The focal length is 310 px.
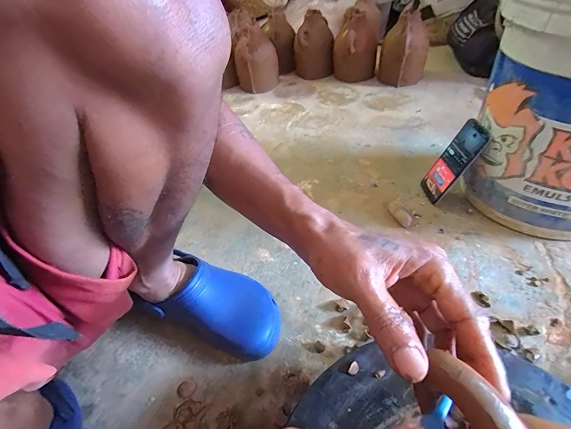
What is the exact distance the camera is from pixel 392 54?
1049 mm

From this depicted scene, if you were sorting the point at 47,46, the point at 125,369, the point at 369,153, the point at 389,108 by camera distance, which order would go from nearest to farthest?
the point at 47,46 < the point at 125,369 < the point at 369,153 < the point at 389,108

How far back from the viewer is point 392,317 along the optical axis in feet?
0.591

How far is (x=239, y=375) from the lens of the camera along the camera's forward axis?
1.399 ft

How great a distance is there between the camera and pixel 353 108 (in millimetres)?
936

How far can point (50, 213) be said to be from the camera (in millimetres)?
223

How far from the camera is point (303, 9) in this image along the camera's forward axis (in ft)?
4.515

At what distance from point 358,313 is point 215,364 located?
0.223 meters

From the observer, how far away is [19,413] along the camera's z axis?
1.009 feet

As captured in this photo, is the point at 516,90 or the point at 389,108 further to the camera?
the point at 389,108

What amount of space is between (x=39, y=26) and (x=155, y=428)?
43.4 centimetres

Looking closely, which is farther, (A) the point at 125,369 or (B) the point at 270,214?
(A) the point at 125,369

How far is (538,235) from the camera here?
54.2 cm

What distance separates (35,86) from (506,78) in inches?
23.11

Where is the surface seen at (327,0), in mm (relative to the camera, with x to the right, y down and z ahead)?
(182, -920, 1332)

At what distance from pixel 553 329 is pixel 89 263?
0.592 m

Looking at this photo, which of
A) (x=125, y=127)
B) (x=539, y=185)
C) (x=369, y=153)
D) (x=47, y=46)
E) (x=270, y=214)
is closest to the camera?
(x=47, y=46)

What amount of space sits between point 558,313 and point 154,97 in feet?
1.924

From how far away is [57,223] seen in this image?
23.1cm

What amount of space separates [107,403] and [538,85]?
0.728 meters

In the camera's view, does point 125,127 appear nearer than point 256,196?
Yes

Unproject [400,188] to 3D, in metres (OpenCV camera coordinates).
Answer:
(0.250, -0.057, 0.674)

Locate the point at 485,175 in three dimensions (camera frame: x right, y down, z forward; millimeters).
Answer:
(366, -72, 567)
